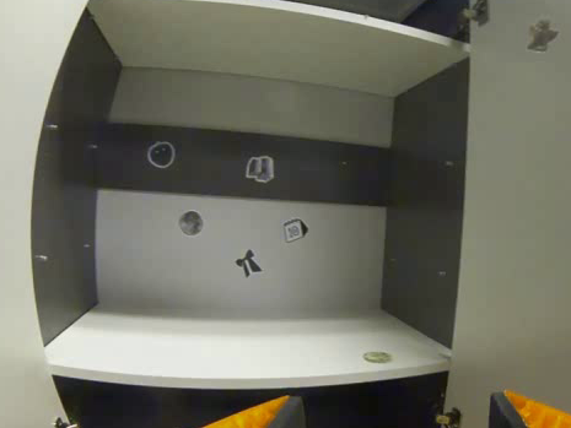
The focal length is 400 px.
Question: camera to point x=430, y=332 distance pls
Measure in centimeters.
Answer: 49.8 centimeters

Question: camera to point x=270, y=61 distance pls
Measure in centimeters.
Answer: 57.4 centimeters

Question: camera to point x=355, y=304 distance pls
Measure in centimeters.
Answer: 68.7 centimeters

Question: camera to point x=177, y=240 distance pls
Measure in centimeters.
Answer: 63.5 centimeters

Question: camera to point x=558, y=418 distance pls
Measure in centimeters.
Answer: 9.1 centimeters

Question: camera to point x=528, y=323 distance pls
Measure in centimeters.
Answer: 30.1 centimeters

